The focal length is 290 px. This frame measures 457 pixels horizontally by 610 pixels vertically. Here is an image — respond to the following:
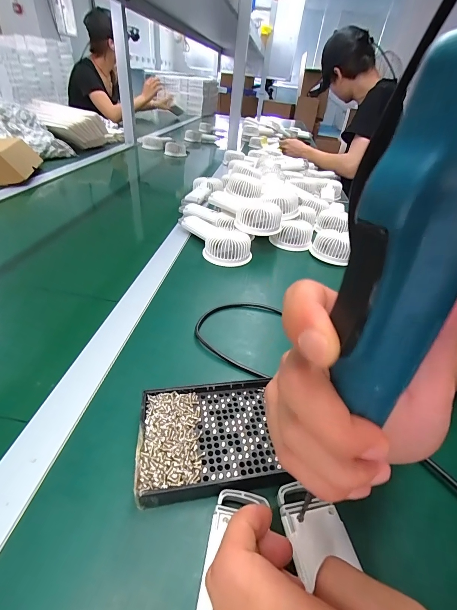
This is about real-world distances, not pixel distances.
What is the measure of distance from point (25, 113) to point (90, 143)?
202 mm

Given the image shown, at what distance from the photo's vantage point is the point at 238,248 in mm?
500

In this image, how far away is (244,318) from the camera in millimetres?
403

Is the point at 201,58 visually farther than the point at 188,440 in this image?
Yes

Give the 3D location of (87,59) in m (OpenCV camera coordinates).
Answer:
(-0.757, -1.314, 1.537)

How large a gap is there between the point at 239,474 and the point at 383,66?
166.9 cm

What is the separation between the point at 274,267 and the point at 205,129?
57.47 inches

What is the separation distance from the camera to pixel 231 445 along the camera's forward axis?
246 mm

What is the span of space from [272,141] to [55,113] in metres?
0.914

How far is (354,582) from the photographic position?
0.122 metres

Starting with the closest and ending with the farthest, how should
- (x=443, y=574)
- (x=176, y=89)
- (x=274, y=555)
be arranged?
(x=274, y=555), (x=443, y=574), (x=176, y=89)

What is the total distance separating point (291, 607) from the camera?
105mm

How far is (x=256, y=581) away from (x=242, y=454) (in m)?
0.132

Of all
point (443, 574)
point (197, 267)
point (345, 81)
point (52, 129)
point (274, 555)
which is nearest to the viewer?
point (274, 555)

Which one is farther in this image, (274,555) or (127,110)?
(127,110)

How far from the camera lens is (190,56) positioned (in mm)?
2242

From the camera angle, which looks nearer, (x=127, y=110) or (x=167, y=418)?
(x=167, y=418)

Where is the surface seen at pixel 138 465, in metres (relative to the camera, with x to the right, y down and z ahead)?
(-0.069, 0.123, 0.220)

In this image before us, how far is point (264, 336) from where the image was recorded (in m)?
0.378

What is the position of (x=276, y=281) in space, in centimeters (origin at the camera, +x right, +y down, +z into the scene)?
(8.1, -4.1, 49.0)

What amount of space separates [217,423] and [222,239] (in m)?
0.327

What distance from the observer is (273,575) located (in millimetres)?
114

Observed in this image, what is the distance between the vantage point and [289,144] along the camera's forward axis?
1.220 meters
